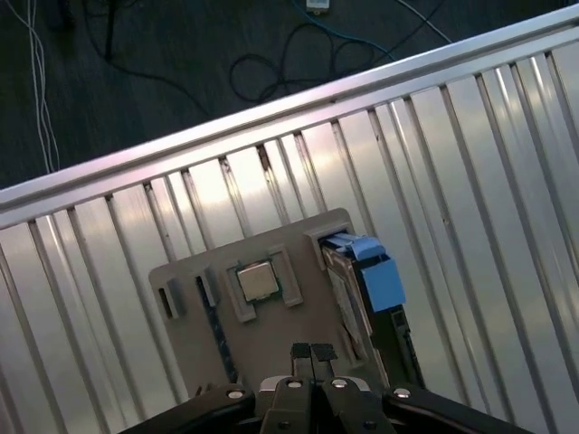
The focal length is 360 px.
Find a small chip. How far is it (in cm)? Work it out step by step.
Location: (258, 282)
Edge pixels: (252, 264), (263, 298)
Apparent span = √((263 − 252)² + (298 − 264)²) = 36 px
Real span ≈ 3.4 cm
Depth = focal length × real span ÷ apparent span = 360 × 3.4 ÷ 36 = 34.0 cm
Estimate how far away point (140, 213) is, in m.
0.359
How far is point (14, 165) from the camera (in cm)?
117.3
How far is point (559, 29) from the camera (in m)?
0.373
